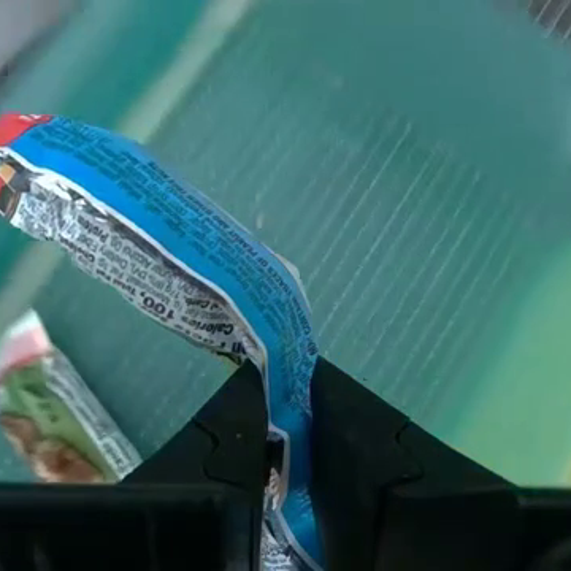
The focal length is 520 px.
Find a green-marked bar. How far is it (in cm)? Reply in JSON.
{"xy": [45, 405], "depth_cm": 17.2}
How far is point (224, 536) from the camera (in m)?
0.036
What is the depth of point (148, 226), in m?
0.088
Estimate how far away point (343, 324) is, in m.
0.210
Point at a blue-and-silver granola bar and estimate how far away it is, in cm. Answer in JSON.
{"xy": [156, 222], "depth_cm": 8.9}
